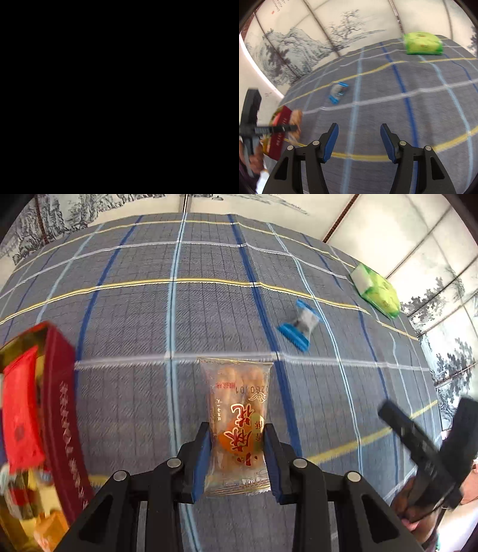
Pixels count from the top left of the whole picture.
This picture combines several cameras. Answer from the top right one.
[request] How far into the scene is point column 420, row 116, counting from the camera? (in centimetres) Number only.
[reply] 11.7
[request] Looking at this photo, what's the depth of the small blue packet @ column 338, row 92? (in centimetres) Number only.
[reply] 22.7
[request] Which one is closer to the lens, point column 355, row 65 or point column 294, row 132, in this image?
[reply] point column 294, row 132
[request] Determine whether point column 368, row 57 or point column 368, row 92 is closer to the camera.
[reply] point column 368, row 92
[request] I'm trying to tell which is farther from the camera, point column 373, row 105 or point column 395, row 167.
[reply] point column 373, row 105
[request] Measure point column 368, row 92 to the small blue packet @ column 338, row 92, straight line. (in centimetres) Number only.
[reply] 7.8
